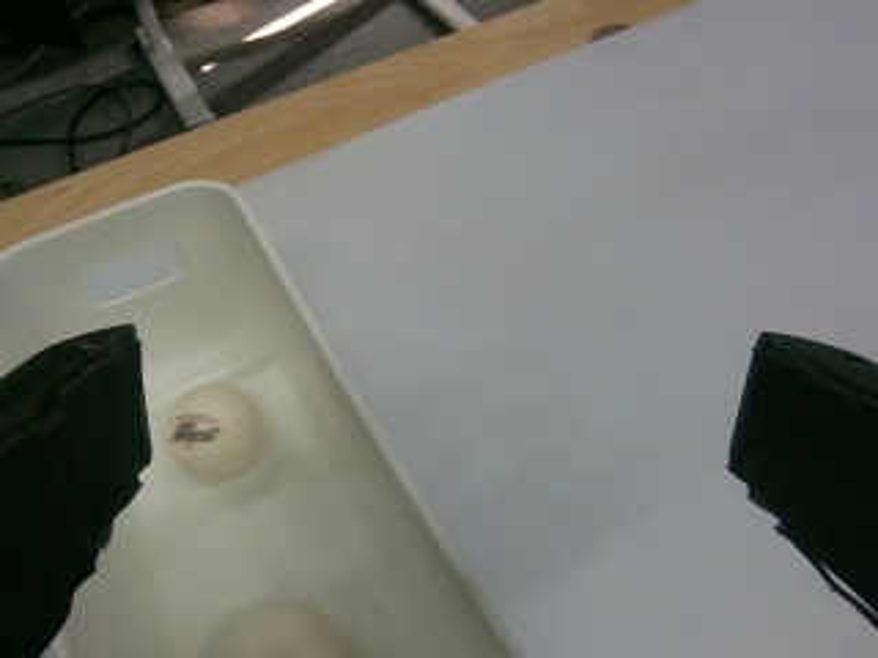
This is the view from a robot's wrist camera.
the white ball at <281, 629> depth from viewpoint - 225 millimetres
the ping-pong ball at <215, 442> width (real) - 39 millimetres
